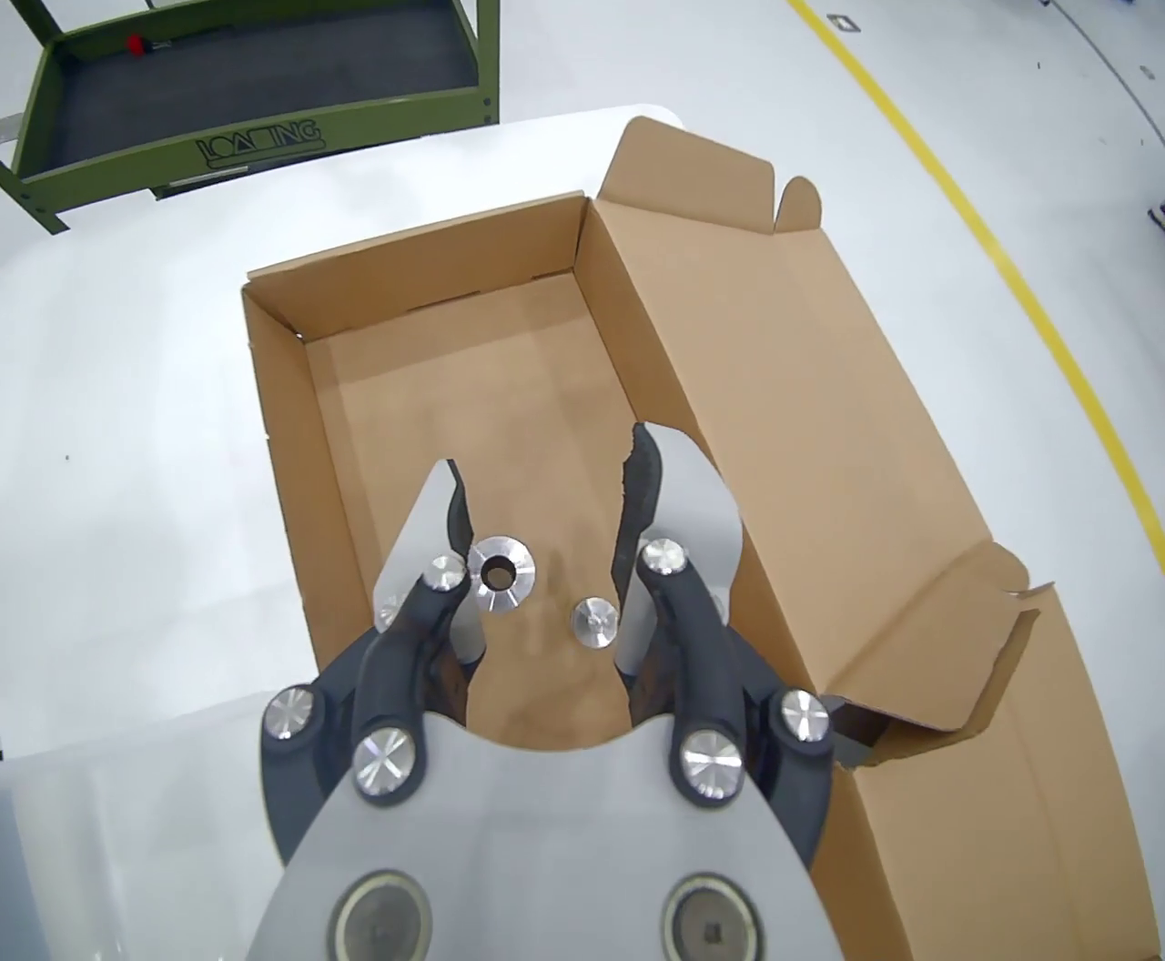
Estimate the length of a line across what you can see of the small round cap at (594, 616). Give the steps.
True size ≈ 3.0 cm
Endpoints: (594, 597), (594, 649)
Apparent size = 649 − 597 = 52 px
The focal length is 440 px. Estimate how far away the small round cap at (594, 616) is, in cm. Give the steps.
Distance from the camera = focal length × true size / apparent size = 440 × 3.0 / 52 = 25.4 cm
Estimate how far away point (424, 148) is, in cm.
36.0
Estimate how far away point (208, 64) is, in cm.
60.9
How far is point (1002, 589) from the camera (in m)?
0.272
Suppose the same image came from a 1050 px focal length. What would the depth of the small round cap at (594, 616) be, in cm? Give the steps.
Distance from the camera = focal length × true size / apparent size = 1050 × 3.0 / 52 = 60.6 cm
